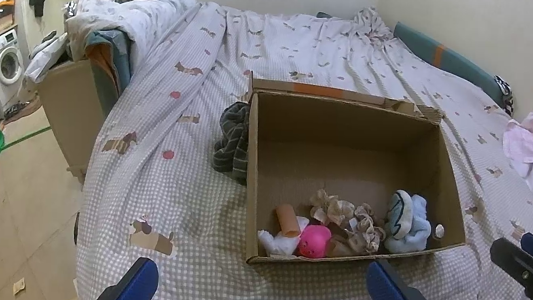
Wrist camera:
In terms of depth, which comes first from the camera: the cardboard tube or the cardboard box @ (360, 147)?
Answer:
the cardboard tube
dist the cardboard box @ (360, 147) to the pink soft toy @ (315, 237)?
Answer:
17.9 centimeters
Would the pink soft toy make it through a 1 centimeter-wide passage? Yes or no?
Answer:
no
